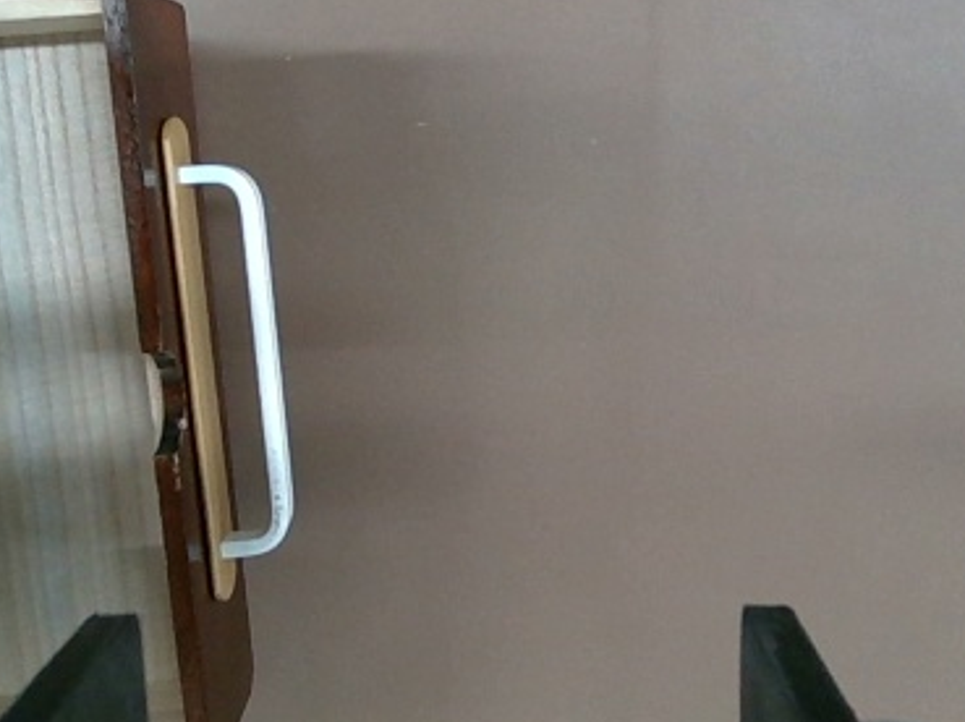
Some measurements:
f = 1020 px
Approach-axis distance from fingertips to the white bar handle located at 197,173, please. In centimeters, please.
It's 25.6 cm.
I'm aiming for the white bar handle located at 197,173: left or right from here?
The answer is left.
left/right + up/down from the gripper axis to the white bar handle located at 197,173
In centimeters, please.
Shift 11.2 cm to the left and 4.2 cm up.
